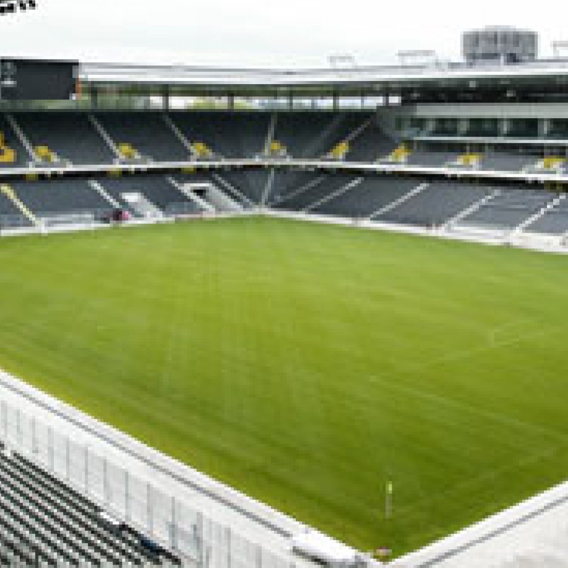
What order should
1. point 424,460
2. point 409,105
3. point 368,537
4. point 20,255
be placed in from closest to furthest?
point 368,537 < point 424,460 < point 20,255 < point 409,105

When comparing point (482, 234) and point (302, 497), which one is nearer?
point (302, 497)

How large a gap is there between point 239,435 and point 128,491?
3.69 meters

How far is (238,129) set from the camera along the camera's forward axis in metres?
67.4

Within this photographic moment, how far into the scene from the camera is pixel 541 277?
116 feet

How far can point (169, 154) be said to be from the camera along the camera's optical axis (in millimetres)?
62474

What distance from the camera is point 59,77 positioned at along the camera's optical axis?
4242cm

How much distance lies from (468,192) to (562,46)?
37.8ft

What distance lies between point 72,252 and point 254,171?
23977mm

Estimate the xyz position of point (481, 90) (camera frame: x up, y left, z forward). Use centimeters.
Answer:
(1250, -1268, 5526)

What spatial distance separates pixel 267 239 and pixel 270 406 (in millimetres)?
26874

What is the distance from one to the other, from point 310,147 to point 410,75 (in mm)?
19351

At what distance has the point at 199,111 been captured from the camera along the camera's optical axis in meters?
68.0

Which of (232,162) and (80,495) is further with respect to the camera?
(232,162)

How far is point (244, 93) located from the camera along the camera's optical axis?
2623 inches

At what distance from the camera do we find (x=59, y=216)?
52.2 meters

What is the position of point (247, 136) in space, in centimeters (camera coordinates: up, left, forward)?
(1119, 270, 6702)

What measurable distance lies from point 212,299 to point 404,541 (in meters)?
18.6

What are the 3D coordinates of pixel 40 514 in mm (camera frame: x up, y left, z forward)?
(-3505, 3670, 14498)

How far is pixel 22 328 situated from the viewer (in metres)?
28.3

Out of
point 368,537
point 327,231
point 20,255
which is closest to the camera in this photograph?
point 368,537

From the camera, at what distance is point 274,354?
2533cm
